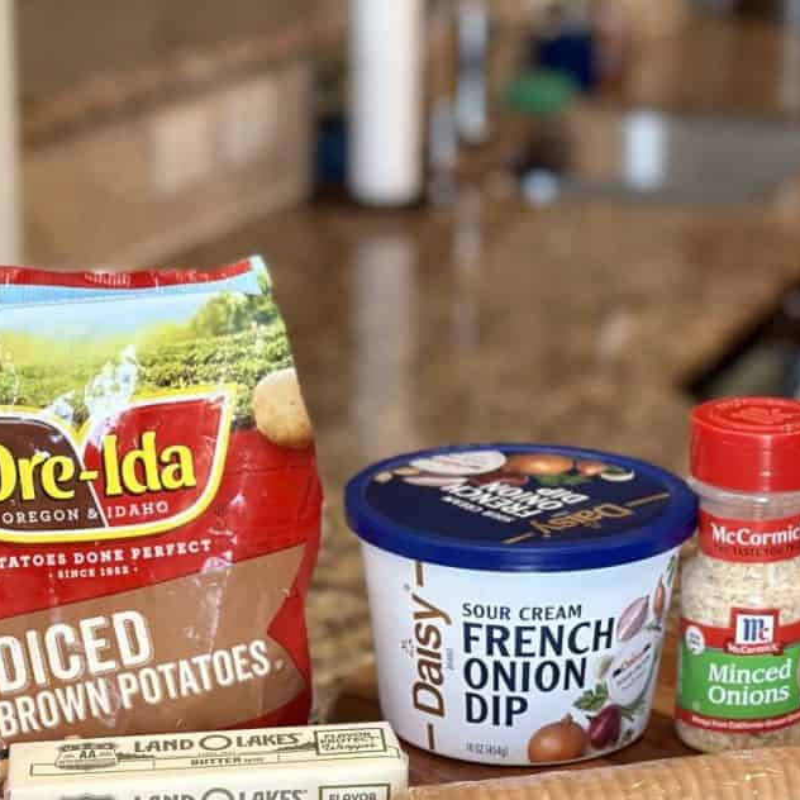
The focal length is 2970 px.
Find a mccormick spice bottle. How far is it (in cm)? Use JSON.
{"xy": [752, 576], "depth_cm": 96.0}
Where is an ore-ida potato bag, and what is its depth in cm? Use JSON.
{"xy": [52, 504], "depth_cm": 93.6}
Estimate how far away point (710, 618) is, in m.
0.962
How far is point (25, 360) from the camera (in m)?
0.936
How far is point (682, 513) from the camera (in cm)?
95.4
